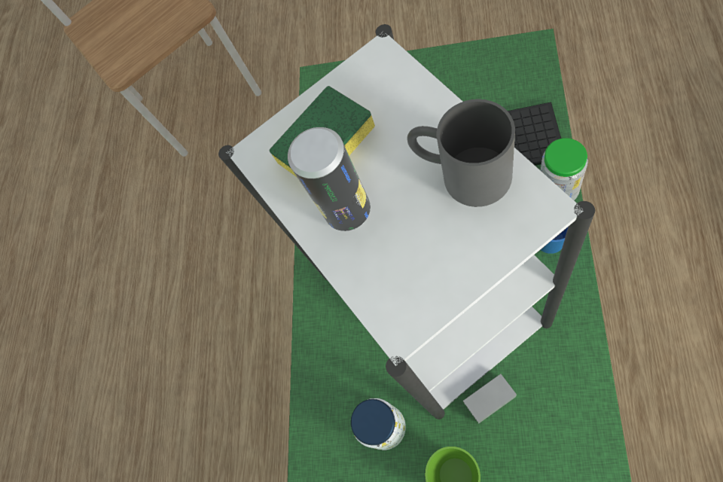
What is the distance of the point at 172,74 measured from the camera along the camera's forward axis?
2.494m

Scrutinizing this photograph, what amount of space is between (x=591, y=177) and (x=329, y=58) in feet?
3.640

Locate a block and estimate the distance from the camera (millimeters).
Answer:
(489, 398), 979 millimeters

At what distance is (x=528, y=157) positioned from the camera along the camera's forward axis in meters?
1.144

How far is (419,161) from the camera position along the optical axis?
25.84 inches

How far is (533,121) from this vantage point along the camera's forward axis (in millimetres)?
1170

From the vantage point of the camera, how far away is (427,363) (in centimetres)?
81.0

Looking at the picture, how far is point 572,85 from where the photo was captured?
6.817ft

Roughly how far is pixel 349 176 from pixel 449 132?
12.0 centimetres

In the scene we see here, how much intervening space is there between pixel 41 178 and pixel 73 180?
0.159 meters

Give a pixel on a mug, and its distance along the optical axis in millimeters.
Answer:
[472, 143], 635 millimeters

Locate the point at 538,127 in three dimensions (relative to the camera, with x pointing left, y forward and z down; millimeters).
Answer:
(-350, 1163, -225)

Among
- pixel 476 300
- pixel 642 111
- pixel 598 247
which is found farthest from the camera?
pixel 642 111

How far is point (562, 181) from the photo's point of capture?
1.016m

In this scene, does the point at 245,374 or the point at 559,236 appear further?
the point at 245,374

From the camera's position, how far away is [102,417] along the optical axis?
6.526 ft

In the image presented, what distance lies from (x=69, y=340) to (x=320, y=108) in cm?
184.1

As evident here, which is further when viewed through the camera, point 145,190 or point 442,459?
point 145,190

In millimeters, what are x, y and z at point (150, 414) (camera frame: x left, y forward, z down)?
(705, 1957, 580)
